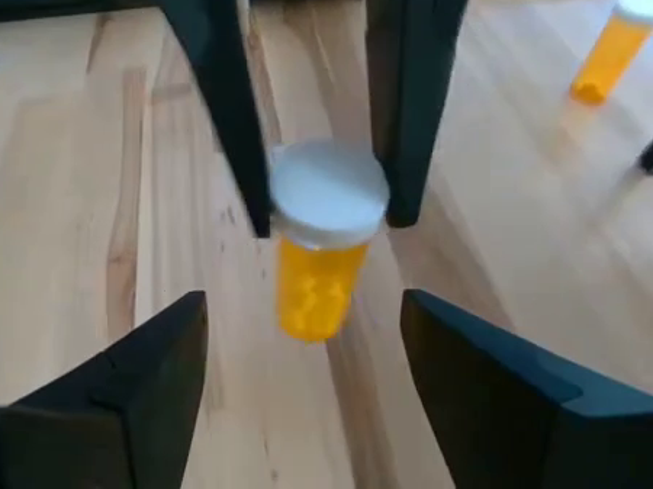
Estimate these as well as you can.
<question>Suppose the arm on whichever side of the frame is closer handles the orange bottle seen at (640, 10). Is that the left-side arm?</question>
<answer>no</answer>
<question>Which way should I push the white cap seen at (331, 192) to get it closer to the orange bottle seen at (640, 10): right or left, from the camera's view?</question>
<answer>right</answer>
